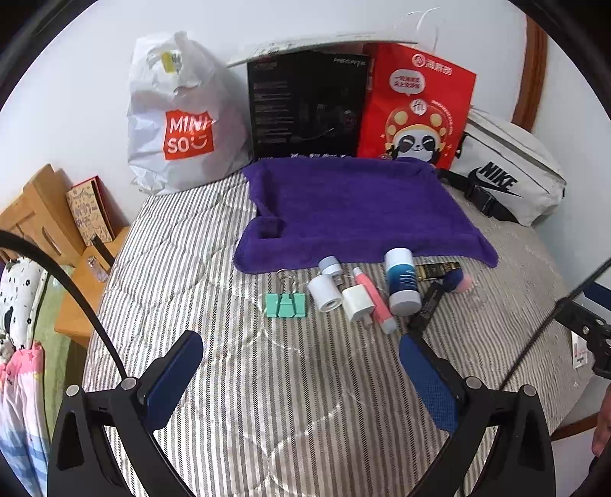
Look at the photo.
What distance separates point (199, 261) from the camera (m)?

Around 0.293 m

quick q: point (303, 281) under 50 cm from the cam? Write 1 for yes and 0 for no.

1

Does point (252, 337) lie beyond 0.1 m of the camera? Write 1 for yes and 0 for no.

1

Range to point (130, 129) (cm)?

Around 27.1 cm

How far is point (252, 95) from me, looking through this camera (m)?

Around 0.321 m

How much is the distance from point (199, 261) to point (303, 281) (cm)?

Around 14.3 cm

